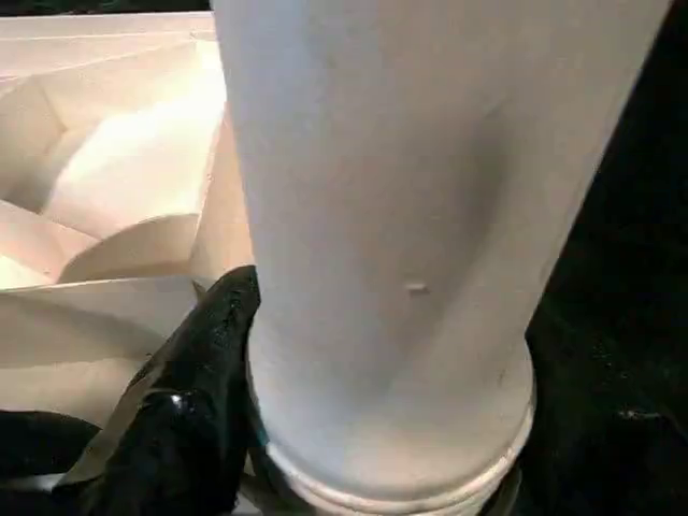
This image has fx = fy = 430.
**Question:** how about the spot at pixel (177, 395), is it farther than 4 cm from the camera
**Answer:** yep

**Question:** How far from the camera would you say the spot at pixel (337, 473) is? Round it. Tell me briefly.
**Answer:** About 7 cm.

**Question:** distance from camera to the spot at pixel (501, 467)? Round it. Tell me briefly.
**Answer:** Looks like 7 cm.

